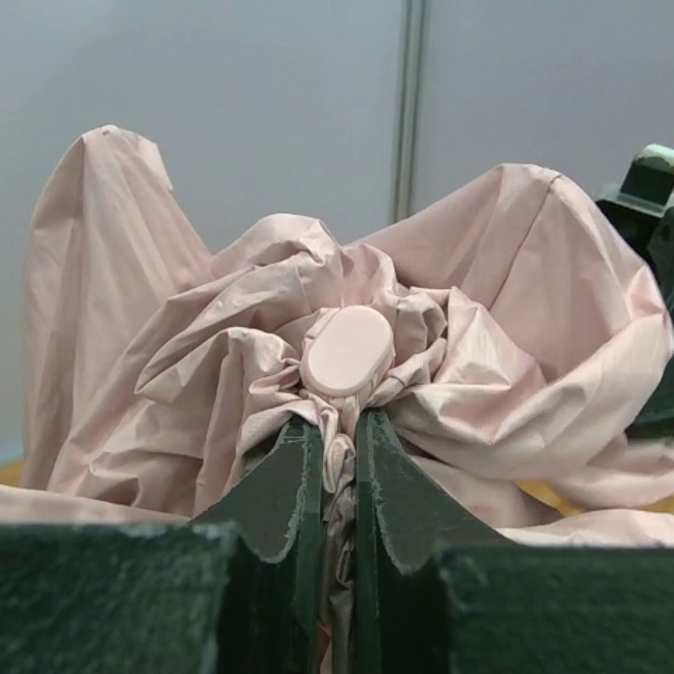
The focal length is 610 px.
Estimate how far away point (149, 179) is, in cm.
19.1
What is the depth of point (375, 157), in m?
0.956
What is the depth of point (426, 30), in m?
0.893
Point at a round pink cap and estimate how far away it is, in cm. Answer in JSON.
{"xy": [348, 351], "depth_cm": 13.2}
